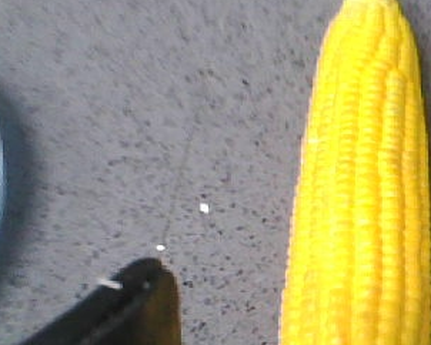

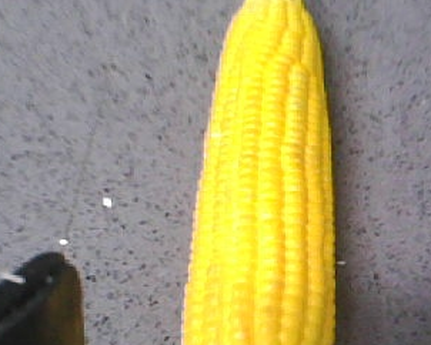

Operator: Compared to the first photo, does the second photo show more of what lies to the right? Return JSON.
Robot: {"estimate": "yes"}
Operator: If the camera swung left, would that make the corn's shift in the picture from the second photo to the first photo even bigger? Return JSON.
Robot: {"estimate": "yes"}
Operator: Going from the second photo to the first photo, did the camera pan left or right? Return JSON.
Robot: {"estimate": "left"}
